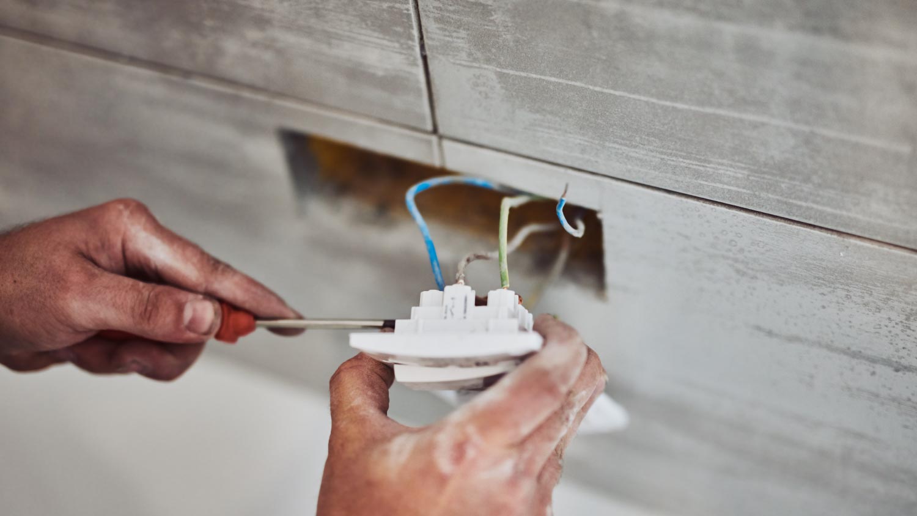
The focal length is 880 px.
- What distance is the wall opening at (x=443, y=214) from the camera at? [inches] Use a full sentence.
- The range from the camera to the wall opening at (x=443, y=214) is 20 in.
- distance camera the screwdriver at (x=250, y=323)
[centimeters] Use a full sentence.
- The screwdriver at (x=250, y=323) lies at roughly 46 cm from the camera.
